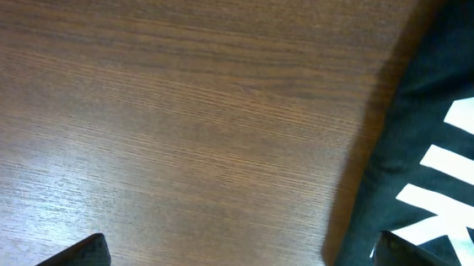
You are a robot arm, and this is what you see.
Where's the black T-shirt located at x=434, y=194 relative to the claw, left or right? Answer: right
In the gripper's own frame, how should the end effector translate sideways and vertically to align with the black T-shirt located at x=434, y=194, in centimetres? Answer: right 13.3 cm and down 3.8 cm
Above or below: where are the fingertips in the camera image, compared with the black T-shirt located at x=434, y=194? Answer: below
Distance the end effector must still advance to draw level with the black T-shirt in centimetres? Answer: 8.5 cm
